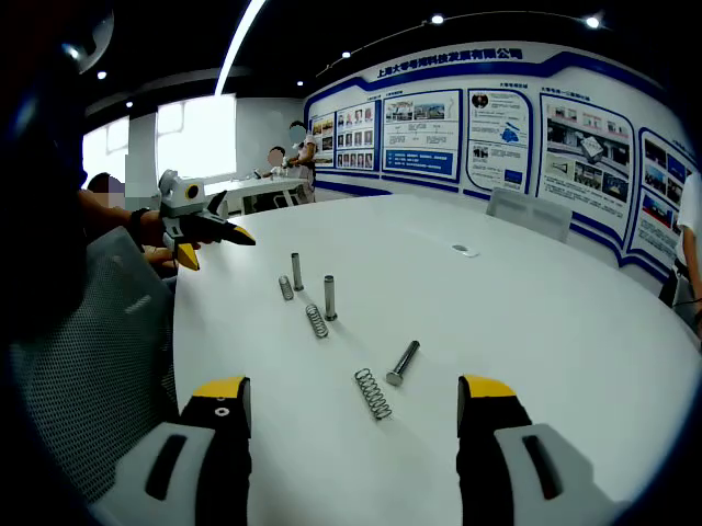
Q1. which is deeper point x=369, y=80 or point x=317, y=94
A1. Point x=317, y=94.

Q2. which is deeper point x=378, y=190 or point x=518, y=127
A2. Point x=378, y=190.

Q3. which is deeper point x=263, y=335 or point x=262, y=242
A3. Point x=262, y=242.

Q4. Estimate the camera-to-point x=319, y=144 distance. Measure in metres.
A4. 3.96 m.

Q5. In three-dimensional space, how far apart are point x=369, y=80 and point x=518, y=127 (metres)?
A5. 2.24 m.

